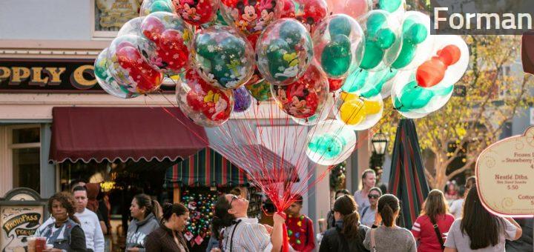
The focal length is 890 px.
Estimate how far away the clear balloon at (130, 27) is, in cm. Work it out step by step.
Edges: (117, 32), (141, 32)
True size ≈ 21.9 cm
Size in the image = 141 − 117 = 24 px
Depth = focal length × true size ÷ size in the image = 890 × 21.9 ÷ 24 = 812.1 cm
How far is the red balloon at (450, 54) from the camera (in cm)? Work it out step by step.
Edges: (442, 60), (459, 47)
True size ≈ 19.9 cm
Size in the image = √((459 − 442)² + (60 − 47)²) = 21 px
Depth = focal length × true size ÷ size in the image = 890 × 19.9 ÷ 21 = 843.4 cm
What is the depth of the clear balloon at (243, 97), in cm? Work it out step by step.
Edges: (242, 86), (242, 112)
True size ≈ 24.8 cm
Size in the image = 112 − 86 = 26 px
Depth = focal length × true size ÷ size in the image = 890 × 24.8 ÷ 26 = 848.9 cm
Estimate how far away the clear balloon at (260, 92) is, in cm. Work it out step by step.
Edges: (248, 91), (270, 84)
True size ≈ 20.6 cm
Size in the image = √((270 − 248)² + (91 − 84)²) = 23 px
Depth = focal length × true size ÷ size in the image = 890 × 20.6 ÷ 23 = 797.1 cm
